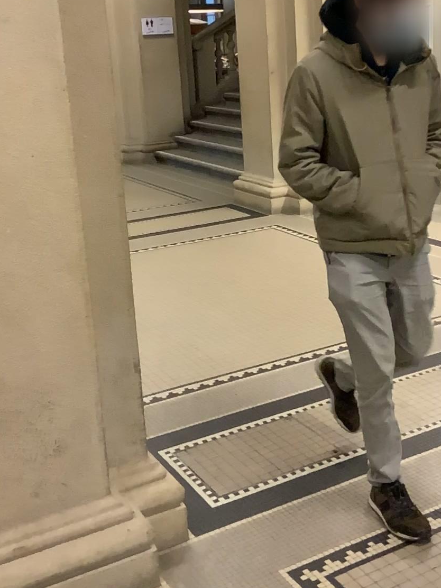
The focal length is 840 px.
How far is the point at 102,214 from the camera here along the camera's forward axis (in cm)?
248

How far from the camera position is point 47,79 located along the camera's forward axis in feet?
7.19

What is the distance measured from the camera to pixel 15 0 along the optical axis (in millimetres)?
2095

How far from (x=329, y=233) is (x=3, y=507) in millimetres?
1224

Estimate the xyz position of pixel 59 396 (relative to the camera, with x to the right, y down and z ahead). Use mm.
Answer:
(-450, 285, 2426)

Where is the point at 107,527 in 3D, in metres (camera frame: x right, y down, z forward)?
(-0.33, 0.67, 2.53)

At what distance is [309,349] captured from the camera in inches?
172

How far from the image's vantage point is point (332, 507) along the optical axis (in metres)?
2.91

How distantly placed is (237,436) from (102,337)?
1.07 m

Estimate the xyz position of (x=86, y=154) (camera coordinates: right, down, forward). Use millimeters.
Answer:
(-373, -390, 2361)

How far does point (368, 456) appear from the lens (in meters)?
2.85

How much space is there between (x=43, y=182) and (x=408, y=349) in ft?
4.40

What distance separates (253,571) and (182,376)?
1.53 metres

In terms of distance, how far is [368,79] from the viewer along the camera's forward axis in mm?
2478

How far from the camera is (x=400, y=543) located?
265 centimetres

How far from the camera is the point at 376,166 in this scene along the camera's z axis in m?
2.50
